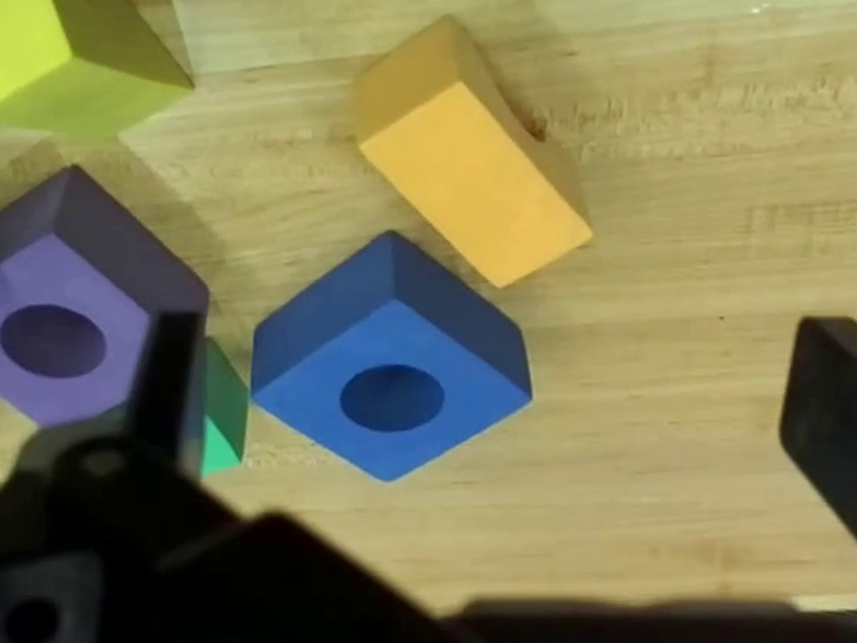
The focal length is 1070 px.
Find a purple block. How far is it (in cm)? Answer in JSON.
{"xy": [63, 276], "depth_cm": 35.5}
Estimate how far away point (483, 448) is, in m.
0.468
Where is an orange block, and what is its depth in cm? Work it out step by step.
Pixel: (491, 185)
Opposite edges: (386, 57), (552, 260)
Apparent span = √((552 − 386)² + (260 − 57)²) = 262 px
Real span ≈ 8.2 cm
Distance = focal length × real span / apparent span = 1070 × 8.2 / 262 = 33.5 cm
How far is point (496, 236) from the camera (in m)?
0.333
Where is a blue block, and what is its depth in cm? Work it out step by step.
Pixel: (388, 349)
Opposite edges: (298, 429), (483, 298)
Apparent span = √((483 − 298)² + (429 − 298)²) = 227 px
Real span ≈ 8.4 cm
Distance = focal length × real span / apparent span = 1070 × 8.4 / 227 = 39.6 cm
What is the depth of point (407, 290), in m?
0.361
